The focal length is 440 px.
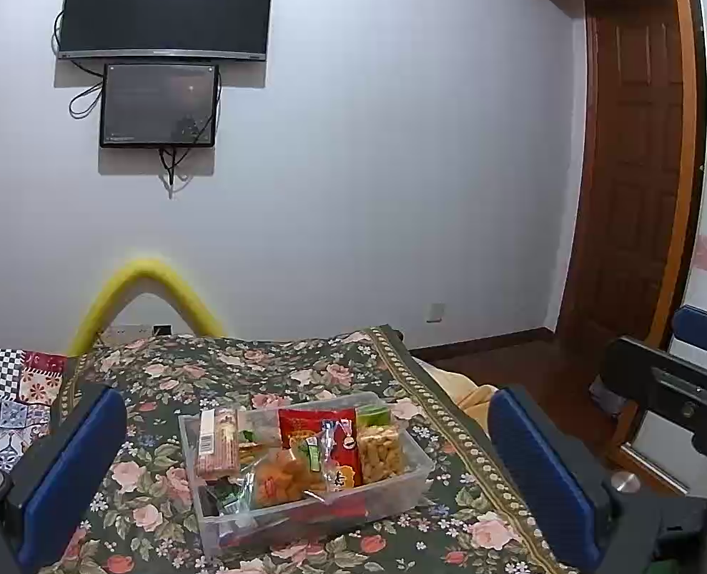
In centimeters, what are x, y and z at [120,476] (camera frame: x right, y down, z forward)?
(-27.1, 23.2, 43.7)

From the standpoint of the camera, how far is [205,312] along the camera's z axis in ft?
5.195

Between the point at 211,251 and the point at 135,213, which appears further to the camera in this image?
the point at 211,251

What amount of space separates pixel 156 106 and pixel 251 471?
1.253m

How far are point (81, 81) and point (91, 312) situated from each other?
2.713 feet

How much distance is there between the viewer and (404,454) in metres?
0.446

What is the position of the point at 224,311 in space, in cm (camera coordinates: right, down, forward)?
(-49.3, 9.7, 163.1)

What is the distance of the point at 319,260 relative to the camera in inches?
68.19

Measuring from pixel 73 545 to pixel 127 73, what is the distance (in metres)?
1.344

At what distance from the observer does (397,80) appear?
1628mm

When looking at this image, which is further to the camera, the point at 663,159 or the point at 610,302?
the point at 610,302

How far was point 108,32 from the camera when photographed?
3.573 feet

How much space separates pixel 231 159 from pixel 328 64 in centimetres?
51.7

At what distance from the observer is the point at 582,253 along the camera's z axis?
84.67 inches

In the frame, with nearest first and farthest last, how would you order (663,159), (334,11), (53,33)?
(53,33) < (334,11) < (663,159)

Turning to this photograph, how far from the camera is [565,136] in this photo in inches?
82.89

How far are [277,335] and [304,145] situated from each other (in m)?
0.759

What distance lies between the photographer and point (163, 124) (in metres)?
1.262

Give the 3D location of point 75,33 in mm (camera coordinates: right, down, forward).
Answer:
(-890, -825, 1040)

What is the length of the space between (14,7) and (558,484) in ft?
5.894

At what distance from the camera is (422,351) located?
2.106 meters

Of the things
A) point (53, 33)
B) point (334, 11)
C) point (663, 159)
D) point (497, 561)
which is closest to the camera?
point (497, 561)

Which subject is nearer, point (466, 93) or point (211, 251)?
point (211, 251)
